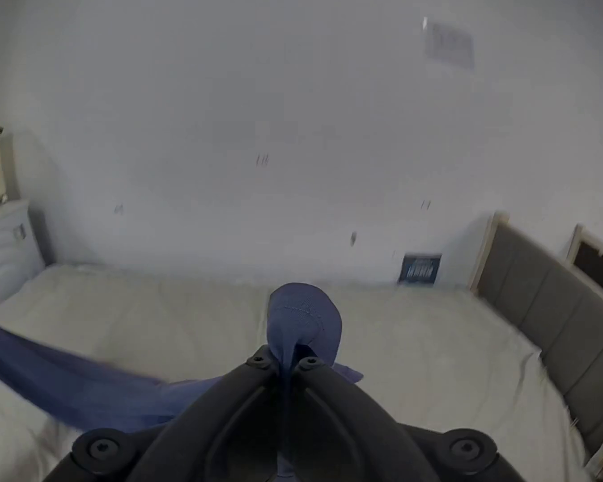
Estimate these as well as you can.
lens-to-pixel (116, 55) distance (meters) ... 0.633
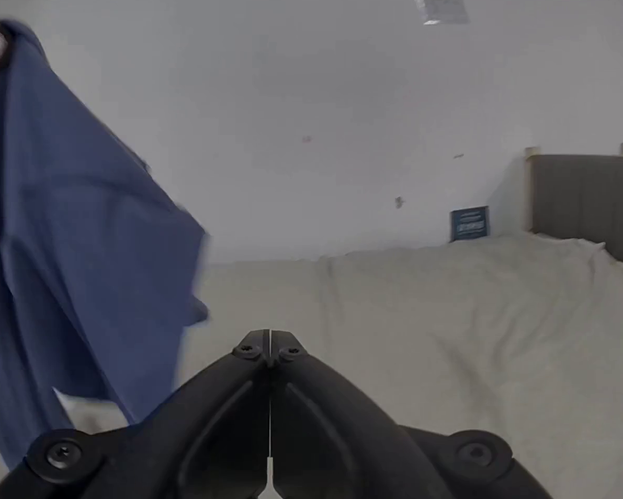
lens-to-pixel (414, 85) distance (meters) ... 1.011
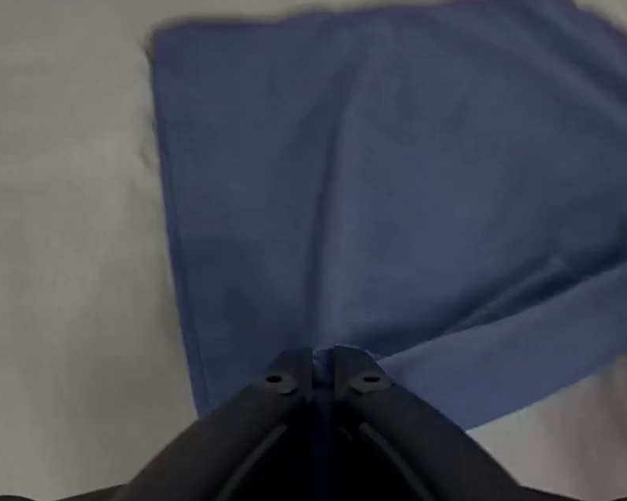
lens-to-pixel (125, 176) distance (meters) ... 0.303
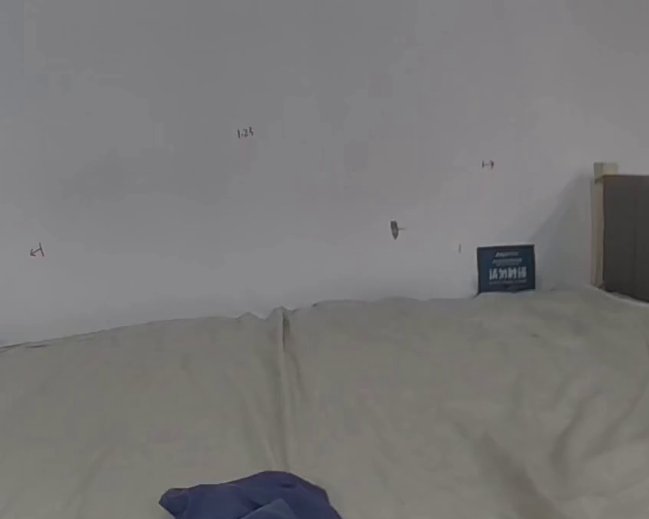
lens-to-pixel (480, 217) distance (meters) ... 1.142
